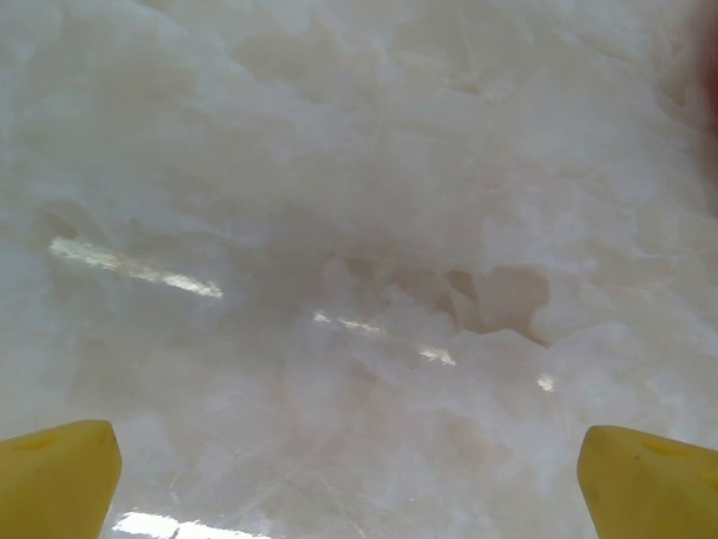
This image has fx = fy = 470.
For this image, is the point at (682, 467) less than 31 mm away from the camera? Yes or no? No
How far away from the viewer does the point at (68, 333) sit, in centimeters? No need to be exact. Roughly 14 cm
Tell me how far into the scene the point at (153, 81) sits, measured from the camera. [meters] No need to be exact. Roughly 0.15 m
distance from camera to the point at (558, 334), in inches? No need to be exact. Roughly 7 in
